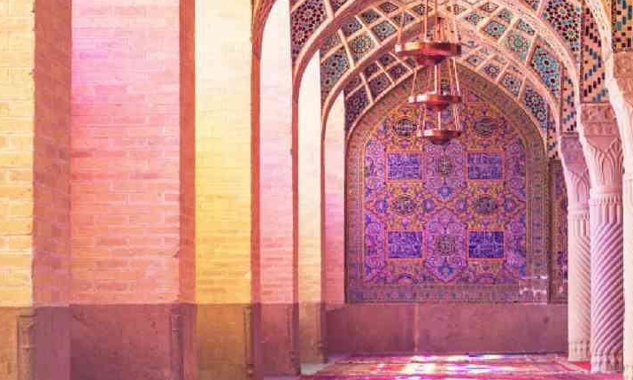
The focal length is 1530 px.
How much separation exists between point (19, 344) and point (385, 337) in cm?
1669

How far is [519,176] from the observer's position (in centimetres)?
2260

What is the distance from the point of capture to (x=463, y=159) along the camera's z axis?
22640 mm

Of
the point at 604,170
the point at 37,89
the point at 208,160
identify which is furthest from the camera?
the point at 604,170

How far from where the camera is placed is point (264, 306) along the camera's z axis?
629 inches

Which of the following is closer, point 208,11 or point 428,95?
point 208,11

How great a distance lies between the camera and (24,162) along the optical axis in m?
6.35

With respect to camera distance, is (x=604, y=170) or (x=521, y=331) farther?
(x=521, y=331)

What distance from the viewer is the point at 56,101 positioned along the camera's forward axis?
675 cm

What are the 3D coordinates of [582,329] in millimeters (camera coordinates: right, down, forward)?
(3320, 1751, 19003)

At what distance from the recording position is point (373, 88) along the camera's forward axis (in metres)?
22.0

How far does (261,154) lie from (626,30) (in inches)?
204

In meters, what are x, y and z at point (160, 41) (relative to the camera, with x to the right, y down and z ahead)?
(-0.99, -0.95, 9.91)

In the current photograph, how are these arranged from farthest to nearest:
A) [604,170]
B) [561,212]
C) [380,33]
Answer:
[561,212] > [380,33] > [604,170]

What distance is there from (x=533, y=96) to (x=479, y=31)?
3409 millimetres

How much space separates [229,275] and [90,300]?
281 cm

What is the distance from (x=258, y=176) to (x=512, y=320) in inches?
398

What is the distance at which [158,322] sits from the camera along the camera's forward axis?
31.2 feet

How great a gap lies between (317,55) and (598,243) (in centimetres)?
528

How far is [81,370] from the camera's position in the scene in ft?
31.1

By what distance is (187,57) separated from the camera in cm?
1018

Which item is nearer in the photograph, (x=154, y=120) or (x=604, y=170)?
(x=154, y=120)

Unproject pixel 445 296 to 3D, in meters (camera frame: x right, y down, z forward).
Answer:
(1.92, 1.58, 22.73)
